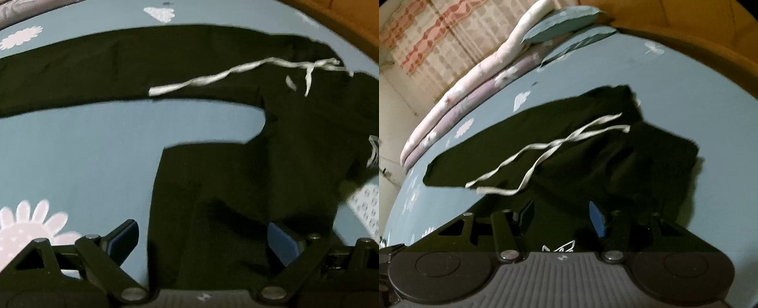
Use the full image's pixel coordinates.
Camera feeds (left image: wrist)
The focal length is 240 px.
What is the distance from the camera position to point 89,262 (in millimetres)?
78

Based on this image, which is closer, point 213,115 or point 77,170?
point 77,170

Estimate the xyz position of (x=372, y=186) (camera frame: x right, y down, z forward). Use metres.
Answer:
(0.241, 0.040, 0.244)

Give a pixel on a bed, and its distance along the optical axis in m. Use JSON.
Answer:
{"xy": [46, 150], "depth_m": 0.252}

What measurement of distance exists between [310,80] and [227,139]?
0.625ft

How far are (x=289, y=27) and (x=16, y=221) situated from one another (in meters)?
0.712

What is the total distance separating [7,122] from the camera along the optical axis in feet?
0.907

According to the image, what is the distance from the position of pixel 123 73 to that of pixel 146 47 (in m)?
0.087

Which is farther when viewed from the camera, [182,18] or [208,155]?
[182,18]

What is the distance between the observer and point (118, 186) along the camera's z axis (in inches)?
8.97

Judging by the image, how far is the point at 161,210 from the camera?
0.199m

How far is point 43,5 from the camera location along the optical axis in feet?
1.976

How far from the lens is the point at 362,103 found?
0.310 metres

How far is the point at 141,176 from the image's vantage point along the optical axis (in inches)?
9.31

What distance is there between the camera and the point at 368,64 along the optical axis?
0.482m

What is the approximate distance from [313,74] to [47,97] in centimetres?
42.1

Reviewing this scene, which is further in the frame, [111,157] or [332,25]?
[332,25]

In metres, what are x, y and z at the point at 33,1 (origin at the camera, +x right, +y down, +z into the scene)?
(-0.556, -0.544, 0.570)
